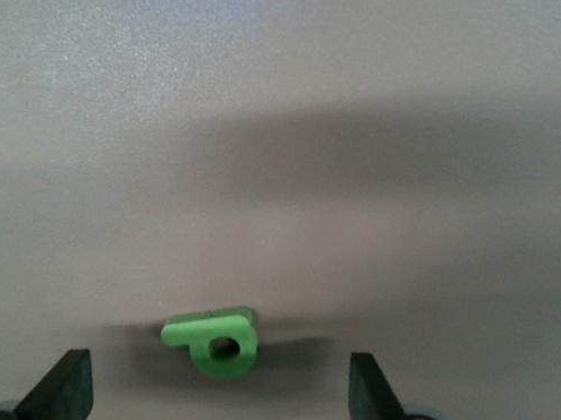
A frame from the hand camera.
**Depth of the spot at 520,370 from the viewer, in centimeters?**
16.3 centimeters

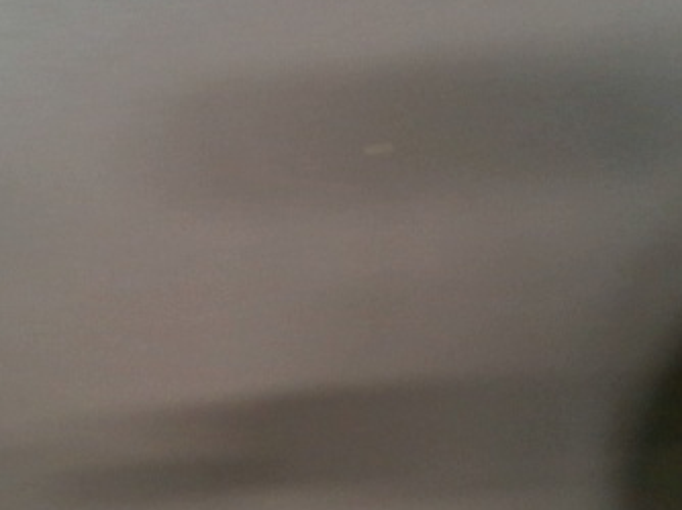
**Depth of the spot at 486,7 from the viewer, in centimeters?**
19.0 centimeters

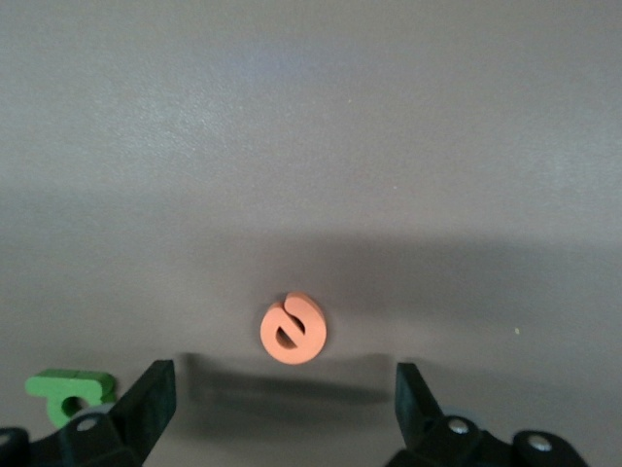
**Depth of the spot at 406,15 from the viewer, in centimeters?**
13.9 centimeters

